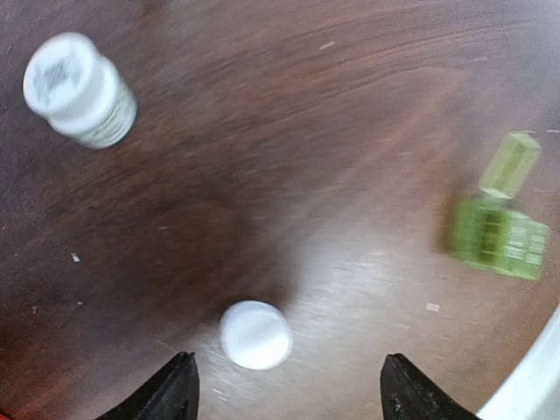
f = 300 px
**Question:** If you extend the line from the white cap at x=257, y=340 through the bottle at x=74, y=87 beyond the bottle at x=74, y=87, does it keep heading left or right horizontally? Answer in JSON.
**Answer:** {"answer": "left"}

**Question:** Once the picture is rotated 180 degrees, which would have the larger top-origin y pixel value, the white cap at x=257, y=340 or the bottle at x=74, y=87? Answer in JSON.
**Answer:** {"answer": "the bottle"}

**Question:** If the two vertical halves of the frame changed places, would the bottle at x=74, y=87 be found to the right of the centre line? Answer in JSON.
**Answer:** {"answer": "yes"}

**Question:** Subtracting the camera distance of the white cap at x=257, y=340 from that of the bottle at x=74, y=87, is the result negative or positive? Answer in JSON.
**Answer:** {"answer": "negative"}

